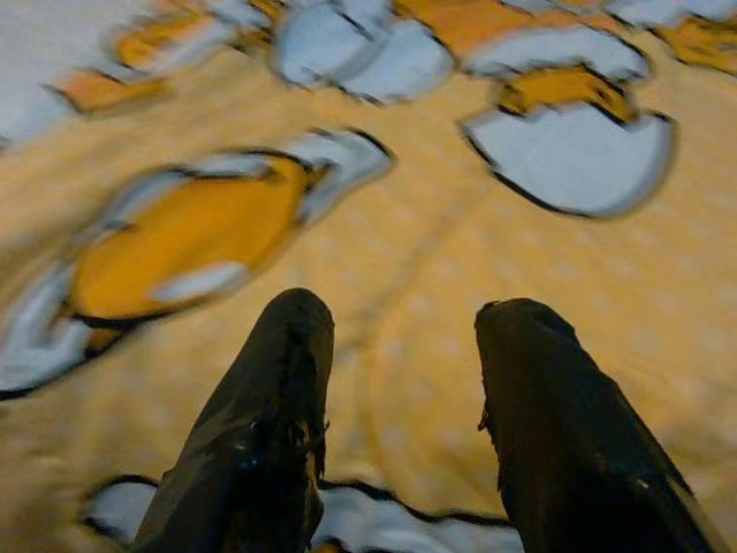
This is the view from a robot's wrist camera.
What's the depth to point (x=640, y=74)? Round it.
36 cm.
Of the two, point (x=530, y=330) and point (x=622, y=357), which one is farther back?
Point (x=622, y=357).
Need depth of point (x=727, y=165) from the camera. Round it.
30 cm.
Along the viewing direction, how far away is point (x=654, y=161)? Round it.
30 cm.
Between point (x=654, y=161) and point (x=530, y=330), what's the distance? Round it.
28 cm.
